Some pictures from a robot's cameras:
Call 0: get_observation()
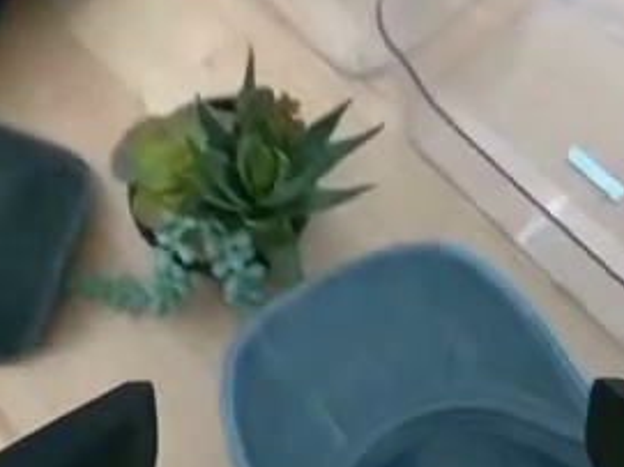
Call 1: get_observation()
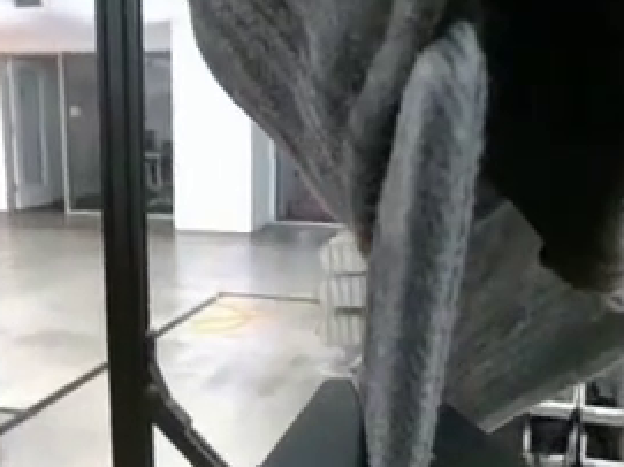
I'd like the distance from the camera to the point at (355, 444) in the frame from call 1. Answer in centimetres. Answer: 8.0
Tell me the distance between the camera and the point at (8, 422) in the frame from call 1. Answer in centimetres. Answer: 316.0
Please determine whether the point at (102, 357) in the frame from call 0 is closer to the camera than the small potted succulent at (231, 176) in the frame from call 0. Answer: no
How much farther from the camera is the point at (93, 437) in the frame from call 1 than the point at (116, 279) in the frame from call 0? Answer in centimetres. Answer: 261.0
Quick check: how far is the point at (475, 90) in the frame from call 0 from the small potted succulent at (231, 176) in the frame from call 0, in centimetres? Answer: 18.7
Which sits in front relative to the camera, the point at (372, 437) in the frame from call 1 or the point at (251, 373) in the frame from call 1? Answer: point at (372, 437) in the frame from call 1
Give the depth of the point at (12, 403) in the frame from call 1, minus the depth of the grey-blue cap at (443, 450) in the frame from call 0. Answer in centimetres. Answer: 295.4
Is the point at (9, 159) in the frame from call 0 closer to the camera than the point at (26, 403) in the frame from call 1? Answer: yes
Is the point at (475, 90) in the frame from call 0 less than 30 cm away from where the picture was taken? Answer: no
